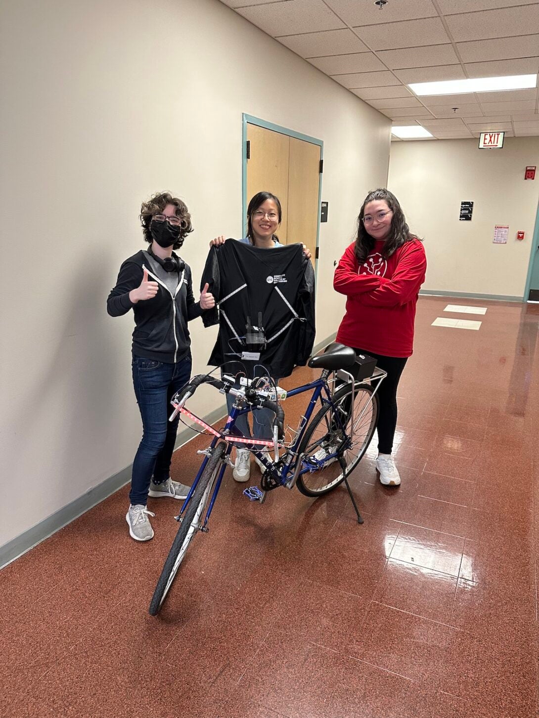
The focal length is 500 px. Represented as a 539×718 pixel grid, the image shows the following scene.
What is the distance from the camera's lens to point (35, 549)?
226 cm

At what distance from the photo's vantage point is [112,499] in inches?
105

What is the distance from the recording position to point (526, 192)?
28.9 feet

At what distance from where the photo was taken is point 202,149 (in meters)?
3.08

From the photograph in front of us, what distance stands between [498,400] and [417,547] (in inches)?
92.3

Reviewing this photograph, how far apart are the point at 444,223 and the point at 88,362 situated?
8.66 metres

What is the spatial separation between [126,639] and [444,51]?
178 inches

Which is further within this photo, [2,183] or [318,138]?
[318,138]

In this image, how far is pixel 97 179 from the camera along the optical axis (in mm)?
2326

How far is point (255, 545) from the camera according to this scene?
2.34 meters

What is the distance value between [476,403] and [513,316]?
4452mm

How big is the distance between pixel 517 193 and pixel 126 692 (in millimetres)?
9617

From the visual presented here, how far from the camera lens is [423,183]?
31.3ft

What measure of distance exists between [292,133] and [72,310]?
280 cm

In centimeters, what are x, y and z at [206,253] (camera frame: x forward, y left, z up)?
(334, 42, 70)

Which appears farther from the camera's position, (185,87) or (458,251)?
(458,251)

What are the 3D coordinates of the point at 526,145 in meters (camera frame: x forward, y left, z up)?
(8.62, -4.43, 3.69)

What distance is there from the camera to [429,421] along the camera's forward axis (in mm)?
3807

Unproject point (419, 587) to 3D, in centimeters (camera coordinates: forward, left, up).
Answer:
(210, -63, -96)

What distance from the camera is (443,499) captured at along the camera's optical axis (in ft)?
9.07

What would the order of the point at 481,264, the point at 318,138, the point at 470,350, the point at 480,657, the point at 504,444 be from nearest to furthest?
the point at 480,657
the point at 504,444
the point at 318,138
the point at 470,350
the point at 481,264

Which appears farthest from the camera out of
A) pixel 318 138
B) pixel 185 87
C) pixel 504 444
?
pixel 318 138
